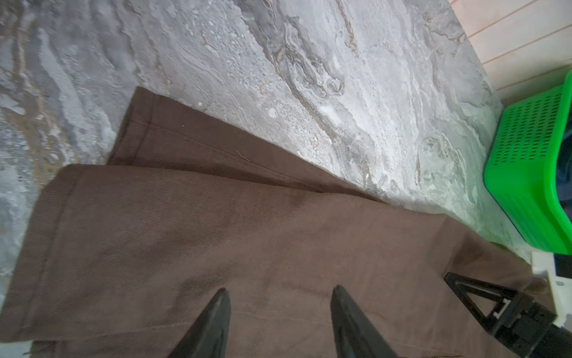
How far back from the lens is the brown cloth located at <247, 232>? 19.6 cm.
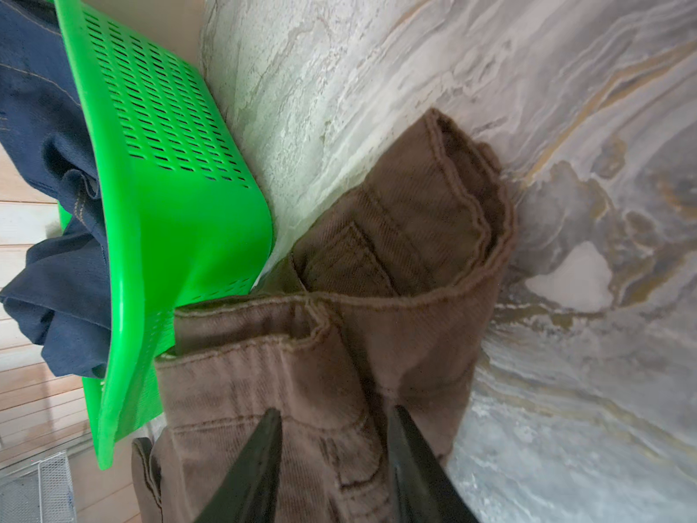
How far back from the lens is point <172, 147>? 15.4 cm.
